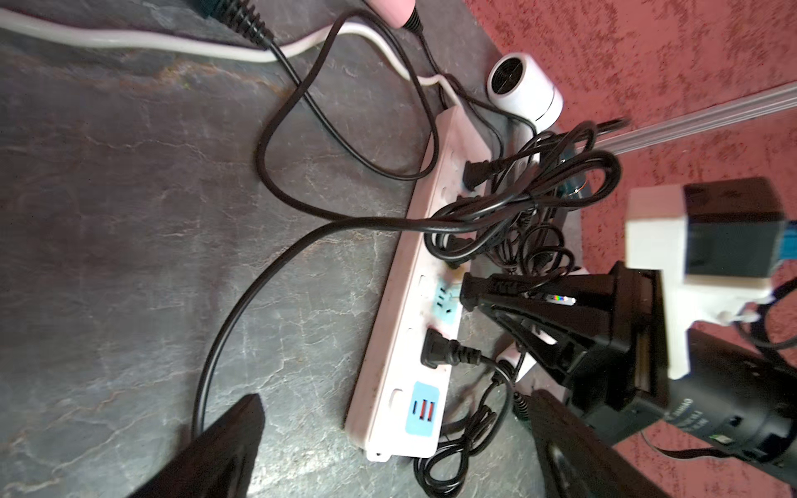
How far the fingers are from the power strip seen at x=394, y=417, in centimetres? Return JSON.
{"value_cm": 12.0}
